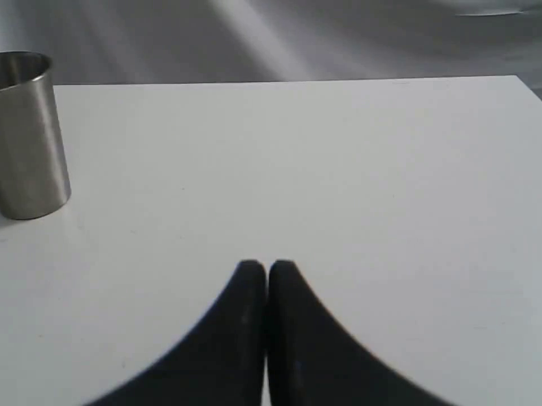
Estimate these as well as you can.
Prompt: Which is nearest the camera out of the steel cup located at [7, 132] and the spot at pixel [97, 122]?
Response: The steel cup located at [7, 132].

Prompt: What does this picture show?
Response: A shiny metal cup stands at the left of a mostly bare white tabletop, with dark gripper fingers reaching in from the bottom.

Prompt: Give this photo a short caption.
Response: Metal cup on a white table

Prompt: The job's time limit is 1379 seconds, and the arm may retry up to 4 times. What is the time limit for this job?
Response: 1379 seconds

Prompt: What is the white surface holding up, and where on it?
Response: A metal cup is on the white surface, near its left side.

